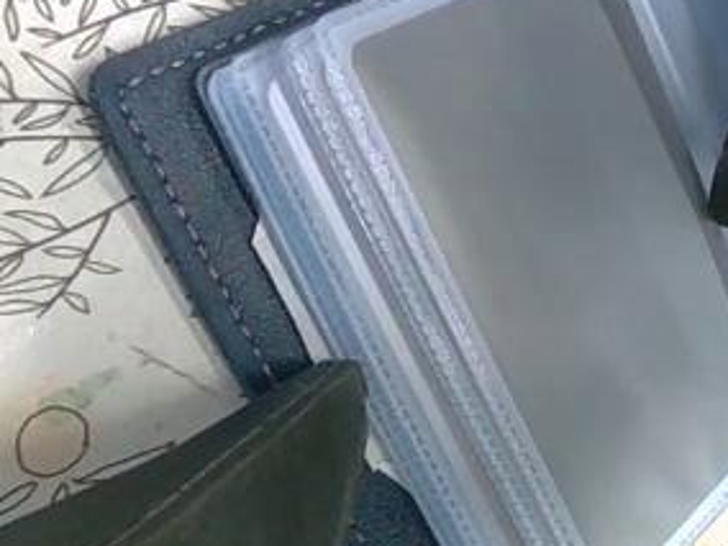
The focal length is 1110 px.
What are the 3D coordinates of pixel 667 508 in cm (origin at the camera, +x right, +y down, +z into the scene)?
(4.7, 3.7, 16.6)

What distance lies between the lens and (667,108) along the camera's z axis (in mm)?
171

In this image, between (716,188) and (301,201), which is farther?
(716,188)

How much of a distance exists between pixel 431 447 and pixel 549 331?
0.024 m

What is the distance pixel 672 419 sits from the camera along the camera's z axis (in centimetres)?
16.8

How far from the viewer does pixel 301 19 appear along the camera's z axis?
0.153m

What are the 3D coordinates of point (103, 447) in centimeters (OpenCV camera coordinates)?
(-3.0, 2.1, 14.8)

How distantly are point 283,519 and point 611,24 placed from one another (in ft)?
0.300

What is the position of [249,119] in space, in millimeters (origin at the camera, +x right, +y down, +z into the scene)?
(-13, -19, 146)

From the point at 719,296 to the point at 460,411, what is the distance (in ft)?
0.167

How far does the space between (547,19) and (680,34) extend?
0.091ft

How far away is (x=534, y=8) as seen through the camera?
161 mm

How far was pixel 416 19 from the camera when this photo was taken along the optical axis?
0.497ft

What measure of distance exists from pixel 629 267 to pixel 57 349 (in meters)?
0.079

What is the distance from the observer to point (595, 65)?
16.5cm

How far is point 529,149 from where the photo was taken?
0.158m

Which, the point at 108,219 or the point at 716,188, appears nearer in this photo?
the point at 108,219

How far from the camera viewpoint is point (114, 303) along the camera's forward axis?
0.149 meters

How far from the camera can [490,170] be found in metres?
0.155

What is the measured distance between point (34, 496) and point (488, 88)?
3.02 inches
